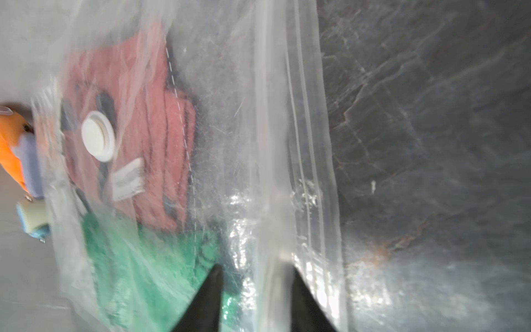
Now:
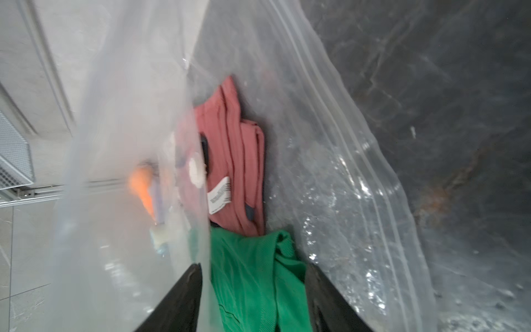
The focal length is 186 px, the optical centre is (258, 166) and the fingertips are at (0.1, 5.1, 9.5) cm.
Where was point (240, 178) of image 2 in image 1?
[159, 163]
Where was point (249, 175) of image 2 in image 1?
[172, 161]
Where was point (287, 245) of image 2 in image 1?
[212, 249]
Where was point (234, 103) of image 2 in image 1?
[159, 61]
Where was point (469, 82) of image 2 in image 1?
[436, 155]
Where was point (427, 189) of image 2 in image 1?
[371, 244]
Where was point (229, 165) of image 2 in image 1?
[146, 143]
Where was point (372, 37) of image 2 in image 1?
[358, 64]
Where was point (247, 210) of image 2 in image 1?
[165, 203]
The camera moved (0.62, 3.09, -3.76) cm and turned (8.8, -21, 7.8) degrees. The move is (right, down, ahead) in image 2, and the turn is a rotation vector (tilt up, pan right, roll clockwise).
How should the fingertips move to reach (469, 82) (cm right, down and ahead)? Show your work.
In image 1: (436, 155)
Lens distortion: small
Corrected for the turn = (436, 155) rotated by (-8.8, 21, -7.8) degrees = (643, 139)
Parallax in x = 643 - 469 = 174 px
Pixels from centre = 643 - 258 = 385 px
Depth = (focal length * move right - pixels from centre * move ahead) / parallax = (186 * 0.62 - 385 * (-3.76)) / 174 = (115.32 - (-1447.6)) / 174 = 1562.92 / 174 = 9.0 cm
Right of the camera: about 10.2 cm
Down from the camera: about -3.8 cm
Offset = (right, down, depth) - fingertips = (10.2, -3.8, 9.0) - (0.1, 5.1, 9.5) = (10.1, -8.9, -0.5) cm
Between the fingers? no
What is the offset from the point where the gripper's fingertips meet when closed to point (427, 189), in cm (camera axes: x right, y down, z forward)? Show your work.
In image 1: (371, 244)
Lens distortion: small
Corrected for the turn = (371, 244) rotated by (-8.8, 21, -7.8) degrees = (541, 293)
Parallax in x = 541 - 427 = 114 px
Pixels from centre = 541 - 258 = 283 px
Depth = (focal length * move right - pixels from centre * move ahead) / parallax = (186 * 0.62 - 283 * (-3.76)) / 114 = (115.32 - (-1064.08)) / 114 = 1179.4 / 114 = 10.3 cm
Right of the camera = (x - centre x) * depth / focal length = (427 - 258) * 10.3 / 186 = 9.4 cm
Down from the camera = (y - centre y) * depth / focal length = (189 - 166) * 10.3 / 186 = 1.3 cm
Offset = (right, down, depth) - fingertips = (9.4, 1.3, 10.3) - (0.1, 5.1, 9.5) = (9.3, -3.8, 0.8) cm
Between the fingers? no
